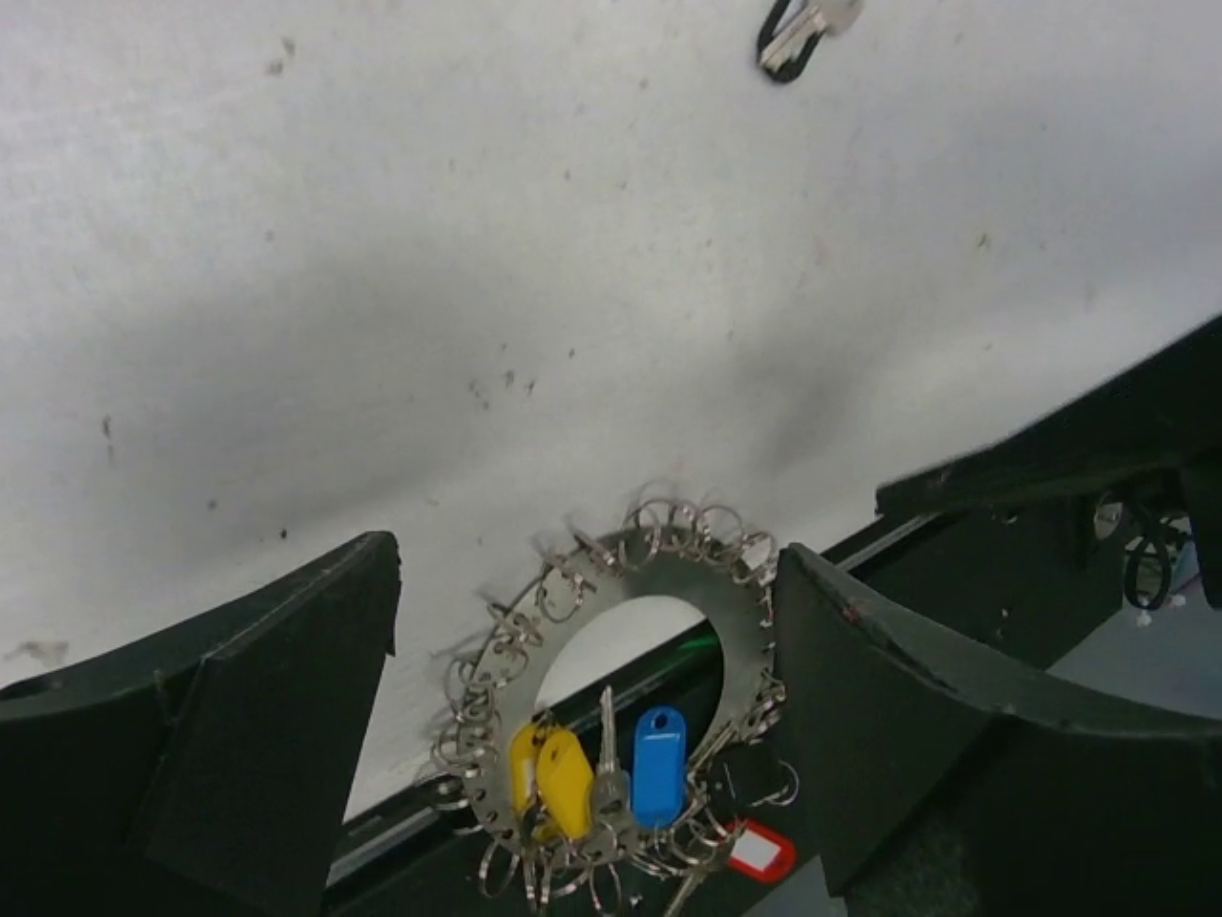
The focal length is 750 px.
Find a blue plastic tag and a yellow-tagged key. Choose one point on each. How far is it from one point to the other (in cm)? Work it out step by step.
Blue plastic tag: pixel (659, 749), depth: about 29.3 cm
Yellow-tagged key: pixel (566, 774), depth: about 26.8 cm
Gap in the image plane: about 3.5 cm
Depth gap = 29.3 - 26.8 = 2.5 cm
Total distance = sqrt(gap in the image plane^2 + depth gap^2) = sqrt(3.5^2 + 2.5^2) = 4.3 cm
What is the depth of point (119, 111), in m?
0.171
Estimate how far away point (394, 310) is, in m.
0.212
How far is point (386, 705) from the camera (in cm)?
23.6
